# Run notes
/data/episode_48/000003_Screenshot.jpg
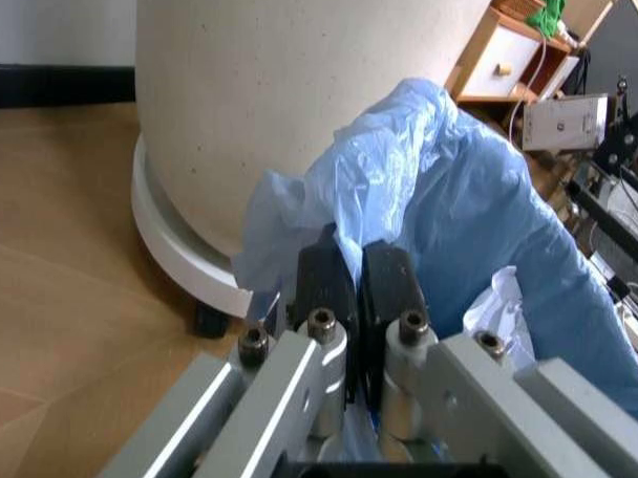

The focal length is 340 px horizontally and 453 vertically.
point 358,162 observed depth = 12.3 cm
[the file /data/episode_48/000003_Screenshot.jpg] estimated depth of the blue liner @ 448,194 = 21.2 cm
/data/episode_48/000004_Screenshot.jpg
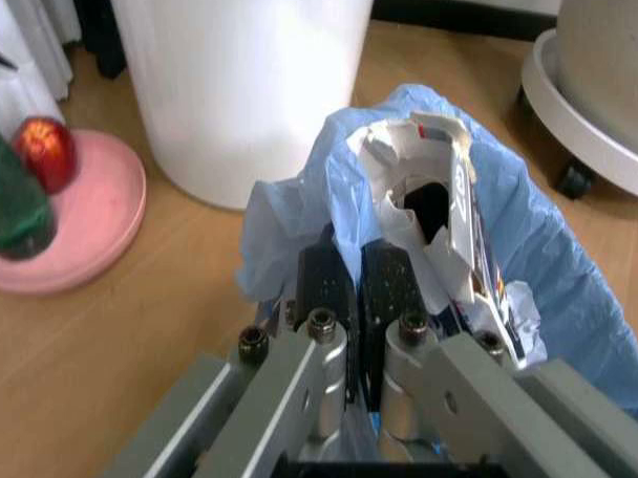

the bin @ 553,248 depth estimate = 21.9 cm
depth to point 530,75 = 68.1 cm
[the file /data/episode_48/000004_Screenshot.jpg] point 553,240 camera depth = 21.8 cm
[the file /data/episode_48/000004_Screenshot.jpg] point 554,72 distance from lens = 69.0 cm
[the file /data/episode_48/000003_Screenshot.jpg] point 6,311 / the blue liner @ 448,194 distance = 52.8 cm
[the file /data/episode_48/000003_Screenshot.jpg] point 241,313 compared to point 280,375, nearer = Point 280,375
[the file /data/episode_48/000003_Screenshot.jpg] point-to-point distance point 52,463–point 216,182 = 28.9 cm
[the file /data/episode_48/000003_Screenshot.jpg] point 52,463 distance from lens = 36.6 cm
